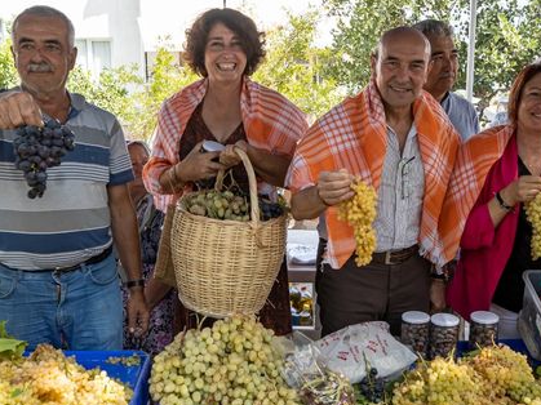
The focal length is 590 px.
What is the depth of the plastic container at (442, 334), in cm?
211.7
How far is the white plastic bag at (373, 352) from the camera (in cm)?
203.1
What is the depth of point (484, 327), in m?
2.195
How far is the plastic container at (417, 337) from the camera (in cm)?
214.5
